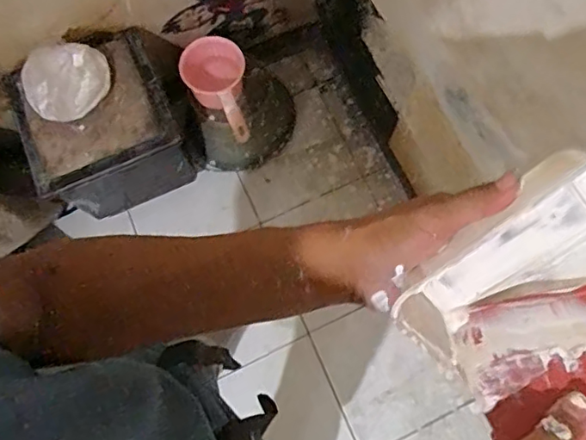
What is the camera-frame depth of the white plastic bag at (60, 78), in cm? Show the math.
Edge pixels: (19, 81), (112, 81)
Real size across the line of sight ≈ 17.6 cm
Apparent size = 112 − 19 = 93 px
Focal length ≈ 550 px
Depth = focal length × real size / apparent size = 550 × 17.6 / 93 = 104.1 cm
